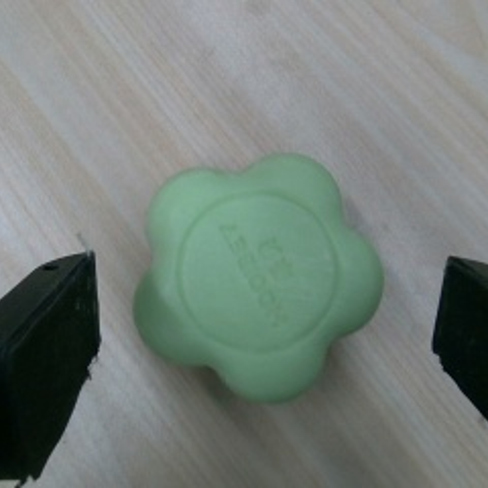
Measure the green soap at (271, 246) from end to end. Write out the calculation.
Actual size: about 6.1 cm
Edge pixels: (171, 360), (332, 178)
Size in the image = sqrt((332 - 171)^2 + (360 - 178)^2) = 243 px
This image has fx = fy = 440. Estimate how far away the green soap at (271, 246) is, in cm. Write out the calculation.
Distance from the camera = focal length * actual size / size in the image = 440 * 6.1 / 243 = 11.0 cm
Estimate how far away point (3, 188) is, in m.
0.143
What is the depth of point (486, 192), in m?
0.145
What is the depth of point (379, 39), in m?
0.150
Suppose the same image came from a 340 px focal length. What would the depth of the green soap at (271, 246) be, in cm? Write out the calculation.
Distance from the camera = focal length * actual size / size in the image = 340 * 6.1 / 243 = 8.5 cm
